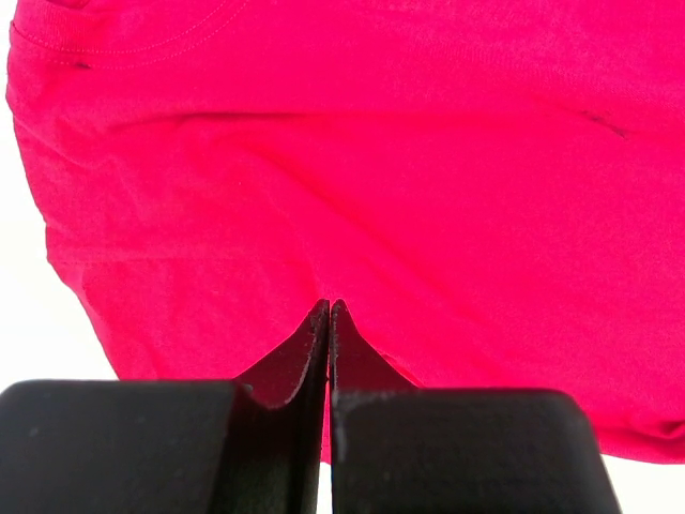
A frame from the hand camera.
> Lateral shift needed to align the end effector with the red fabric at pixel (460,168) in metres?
0.061 m right
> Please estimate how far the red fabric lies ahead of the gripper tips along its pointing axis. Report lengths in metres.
0.081 m
